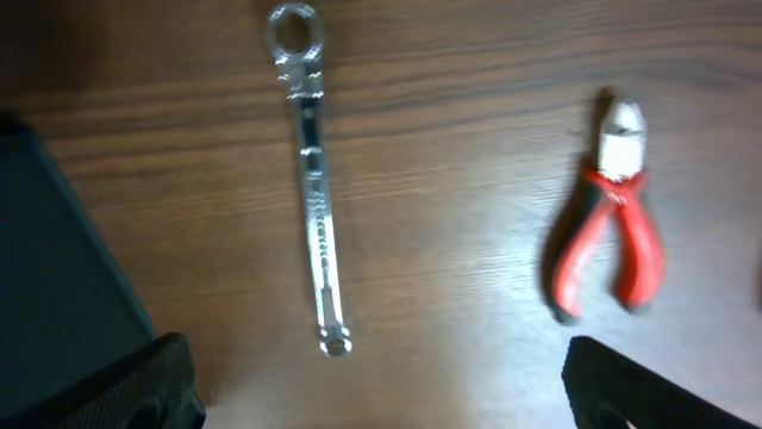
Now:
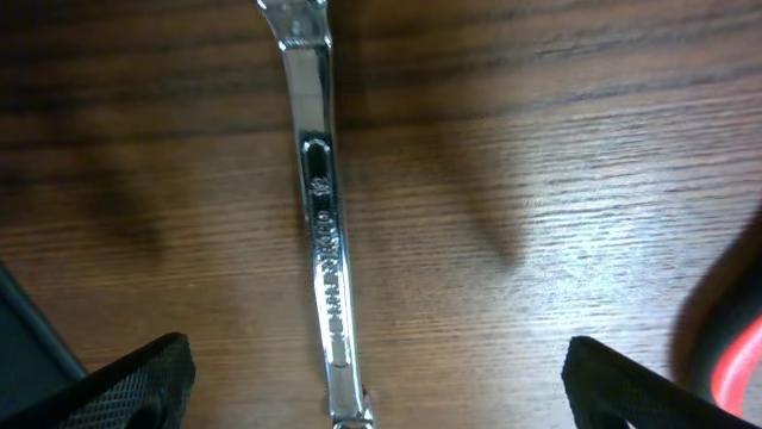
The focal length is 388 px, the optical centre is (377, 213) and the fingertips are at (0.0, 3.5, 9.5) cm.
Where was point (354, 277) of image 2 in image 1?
[334, 234]
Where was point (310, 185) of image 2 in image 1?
[307, 174]
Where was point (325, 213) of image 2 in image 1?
[317, 192]
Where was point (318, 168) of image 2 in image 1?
[312, 165]
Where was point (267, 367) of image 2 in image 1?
[274, 302]
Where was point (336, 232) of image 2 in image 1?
[324, 203]
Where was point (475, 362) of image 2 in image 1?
[417, 293]
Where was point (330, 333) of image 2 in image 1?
[321, 269]
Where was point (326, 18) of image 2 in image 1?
[320, 82]
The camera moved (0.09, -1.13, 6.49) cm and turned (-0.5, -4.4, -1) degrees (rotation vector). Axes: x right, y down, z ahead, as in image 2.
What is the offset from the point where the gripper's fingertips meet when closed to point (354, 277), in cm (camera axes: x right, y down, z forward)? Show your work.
In image 1: (334, 234)
Lens distortion: small
With the camera's turn undone = (334, 234) rotated by (0.5, 4.4, 1) degrees = (364, 230)
Shift in y = 230 - 277 = -47 px
Pixels from centre = 230 - 213 = 17 px
Depth = (focal length * move down - pixels from centre * move ahead) / shift = (388 * (-1.13) - 17 * 6.49) / (-47) = (-438.44 - 110.33) / (-47) = -548.77 / (-47) = 11.7 cm
Right of the camera = (x - centre x) * depth / focal length = (354 - 377) * 11.7 / 388 = -0.7 cm
Down from the camera = (y - centre y) * depth / focal length = (277 - 213) * 11.7 / 388 = 1.9 cm
Offset = (right, down, depth) - fingertips = (-0.7, 1.9, 11.7) - (0.0, 3.5, 9.5) = (-0.7, -1.6, 2.2) cm
Would closing now pinch that exact spot? no
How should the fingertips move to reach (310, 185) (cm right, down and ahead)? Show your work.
In image 1: (307, 174)
Lens distortion: small
With the camera's turn undone = (307, 174) rotated by (0.5, 4.4, 1) degrees = (338, 170)
Shift in x = 338 - 310 = 28 px
Pixels from centre = 338 - 377 = -39 px
Depth = (focal length * move right - pixels from centre * move ahead) / shift = (388 * 0.09 - (-39) * 6.49) / 28 = (34.92 - (-253.11)) / 28 = 288.03 / 28 = 10.3 cm
Right of the camera = (x - centre x) * depth / focal length = (310 - 377) * 10.3 / 388 = -1.8 cm
Down from the camera = (y - centre y) * depth / focal length = (185 - 213) * 10.3 / 388 = -0.7 cm
Offset = (right, down, depth) - fingertips = (-1.8, -0.7, 10.3) - (0.0, 3.5, 9.5) = (-1.8, -4.2, 0.8) cm
Would closing now pinch that exact spot? no
